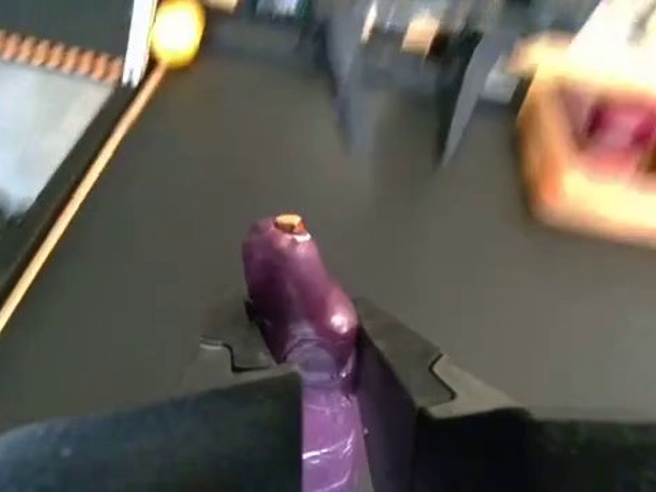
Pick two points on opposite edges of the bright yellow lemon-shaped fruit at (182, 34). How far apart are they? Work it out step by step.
Physical size ≈ 5.9 cm
Opposite edges: (151, 34), (201, 34)
Apparent size = 201 − 151 = 50 px
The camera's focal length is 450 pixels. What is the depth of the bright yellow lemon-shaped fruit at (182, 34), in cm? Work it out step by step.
Depth = focal length × physical size / apparent size = 450 × 5.9 / 50 = 53.1 cm
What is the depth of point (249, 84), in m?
0.543
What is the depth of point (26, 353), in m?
0.323
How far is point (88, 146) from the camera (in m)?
0.451
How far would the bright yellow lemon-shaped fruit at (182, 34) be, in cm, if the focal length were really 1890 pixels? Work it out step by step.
Depth = focal length × physical size / apparent size = 1890 × 5.9 / 50 = 223.0 cm
